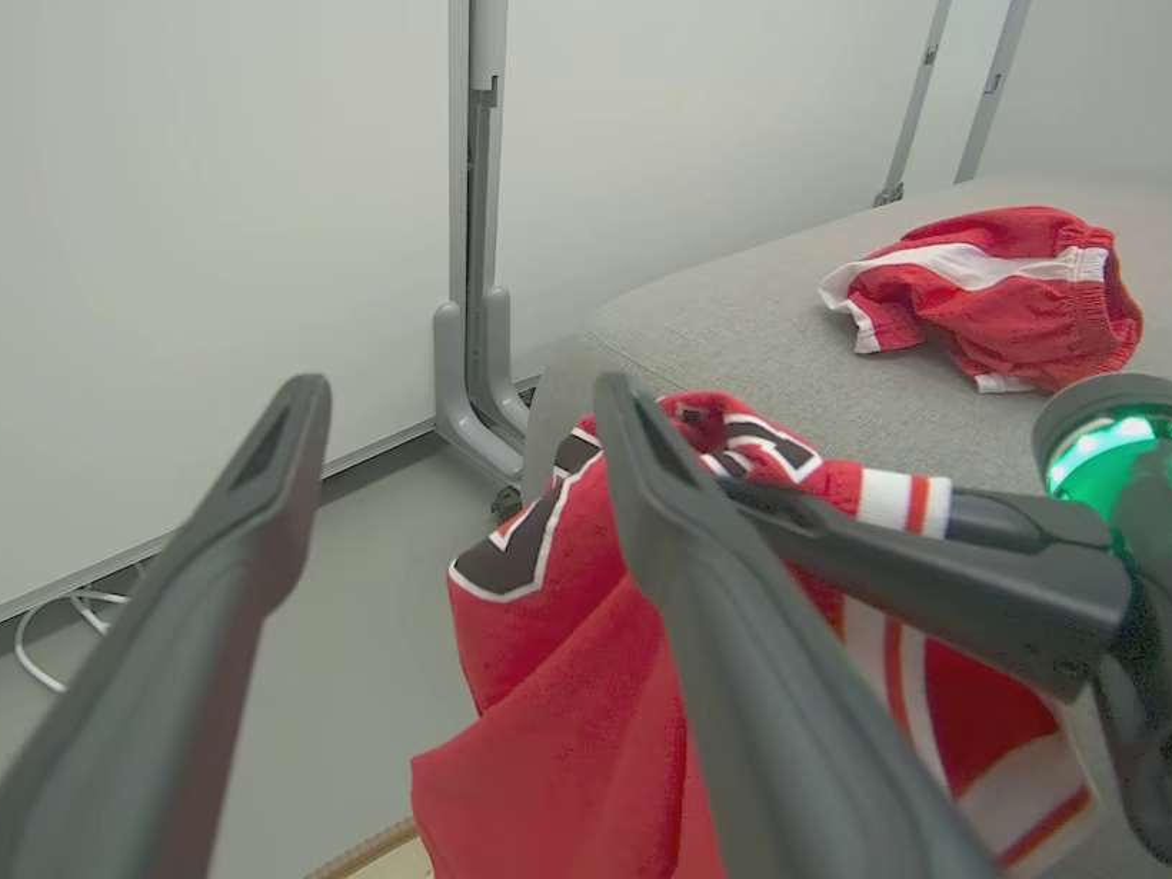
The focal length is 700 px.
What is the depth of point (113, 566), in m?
0.708
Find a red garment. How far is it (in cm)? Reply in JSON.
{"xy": [999, 273], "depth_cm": 45.9}
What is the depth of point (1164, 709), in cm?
10.3
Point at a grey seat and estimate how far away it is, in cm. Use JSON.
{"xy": [732, 330], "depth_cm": 55.2}
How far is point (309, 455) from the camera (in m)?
0.092
